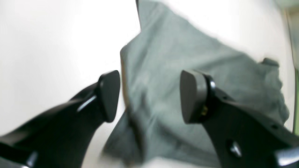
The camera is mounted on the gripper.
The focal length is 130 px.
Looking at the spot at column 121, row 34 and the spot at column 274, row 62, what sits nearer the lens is the spot at column 121, row 34.
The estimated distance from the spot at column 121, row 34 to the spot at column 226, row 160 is 9.7 inches.
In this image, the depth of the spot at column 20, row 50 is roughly 7.1 inches.
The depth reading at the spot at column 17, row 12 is 7.1 inches.
